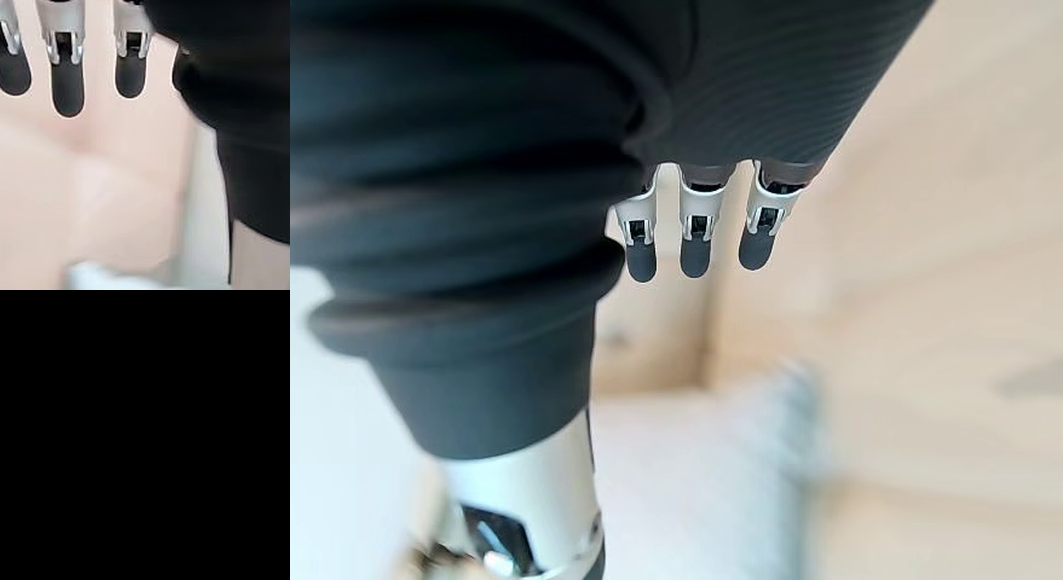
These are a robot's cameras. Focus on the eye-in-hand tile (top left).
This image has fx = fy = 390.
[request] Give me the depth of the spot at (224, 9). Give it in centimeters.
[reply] 6.0 cm
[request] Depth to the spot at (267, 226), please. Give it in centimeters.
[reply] 7.6 cm
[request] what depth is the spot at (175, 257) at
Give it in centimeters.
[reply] 67.1 cm
